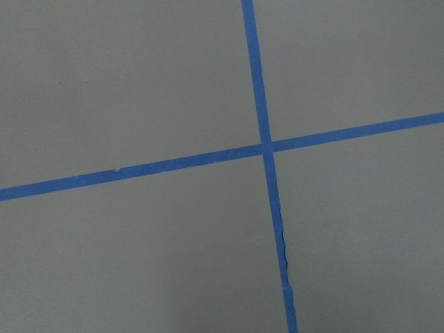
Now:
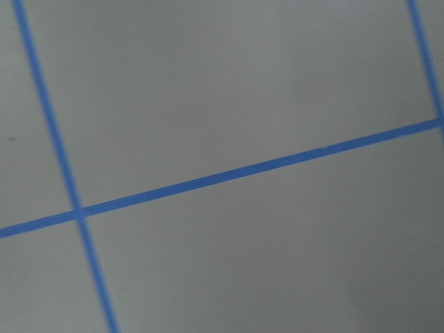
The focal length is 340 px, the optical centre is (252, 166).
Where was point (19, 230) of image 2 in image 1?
out of view
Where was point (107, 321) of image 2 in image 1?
out of view
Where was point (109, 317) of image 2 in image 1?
out of view
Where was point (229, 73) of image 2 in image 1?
out of view
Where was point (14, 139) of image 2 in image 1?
out of view
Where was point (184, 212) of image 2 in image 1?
out of view
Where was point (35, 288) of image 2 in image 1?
out of view
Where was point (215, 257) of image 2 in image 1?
out of view
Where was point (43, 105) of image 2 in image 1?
out of view
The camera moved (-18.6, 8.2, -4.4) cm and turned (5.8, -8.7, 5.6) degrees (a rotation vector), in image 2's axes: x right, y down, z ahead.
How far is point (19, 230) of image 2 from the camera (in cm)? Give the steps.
Same point in image 1: out of view, so can't triangulate
Estimated depth ≈ 34.5 cm
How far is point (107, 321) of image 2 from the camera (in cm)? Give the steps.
Same point in image 1: out of view, so can't triangulate
Estimated depth ≈ 34.8 cm
